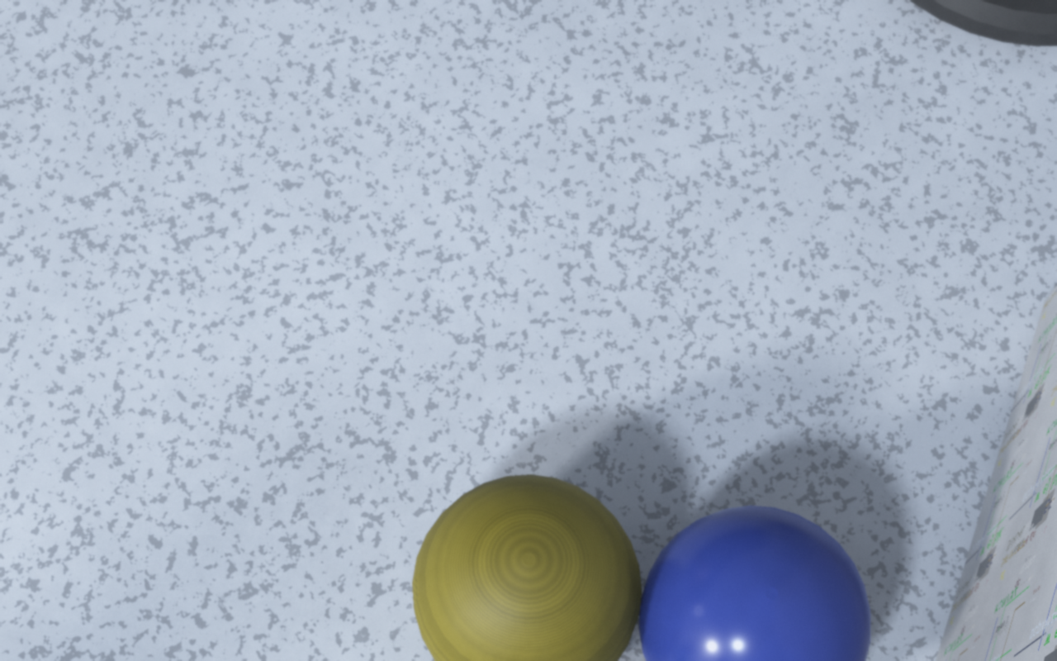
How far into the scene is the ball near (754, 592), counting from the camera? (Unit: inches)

17.8 inches

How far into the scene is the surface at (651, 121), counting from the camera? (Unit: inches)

23.0 inches

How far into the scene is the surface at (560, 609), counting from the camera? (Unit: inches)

17.8 inches

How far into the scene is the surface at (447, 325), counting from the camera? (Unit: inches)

21.8 inches

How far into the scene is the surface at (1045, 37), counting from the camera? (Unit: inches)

23.2 inches

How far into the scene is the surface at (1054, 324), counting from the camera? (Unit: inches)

20.6 inches

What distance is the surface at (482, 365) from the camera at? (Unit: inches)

21.6 inches

